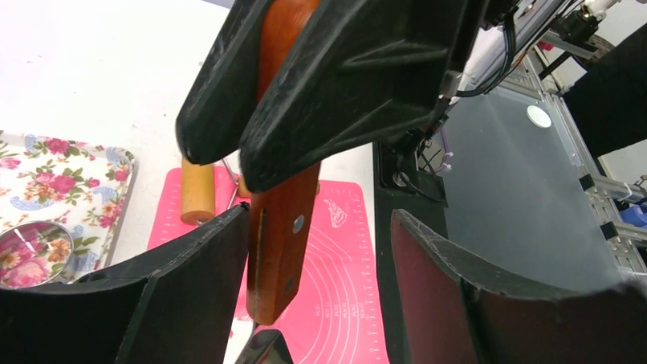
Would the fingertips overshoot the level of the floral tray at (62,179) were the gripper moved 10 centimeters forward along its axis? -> no
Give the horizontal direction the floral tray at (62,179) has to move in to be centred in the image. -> right
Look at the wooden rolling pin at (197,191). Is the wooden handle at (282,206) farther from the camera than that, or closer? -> closer
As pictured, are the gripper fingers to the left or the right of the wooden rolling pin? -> right
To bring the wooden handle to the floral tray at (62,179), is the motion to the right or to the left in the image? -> left
